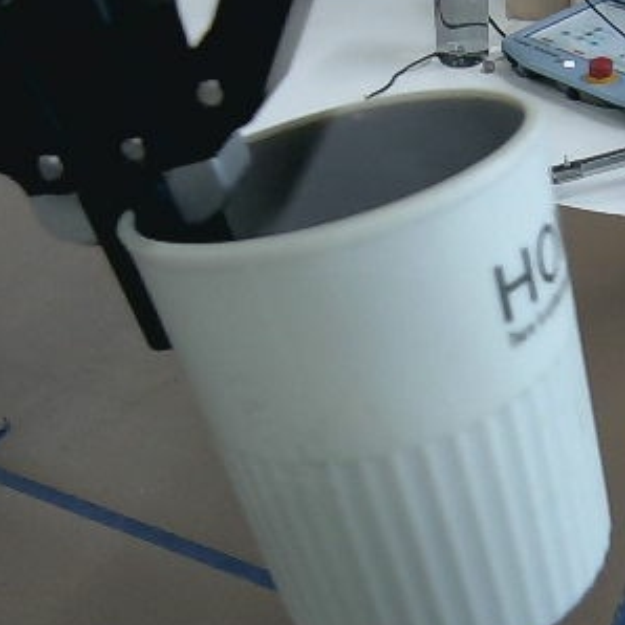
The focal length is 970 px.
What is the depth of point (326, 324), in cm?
19.5
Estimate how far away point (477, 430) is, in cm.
21.2
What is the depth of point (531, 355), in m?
0.215
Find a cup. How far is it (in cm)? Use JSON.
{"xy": [376, 345], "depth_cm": 19.8}
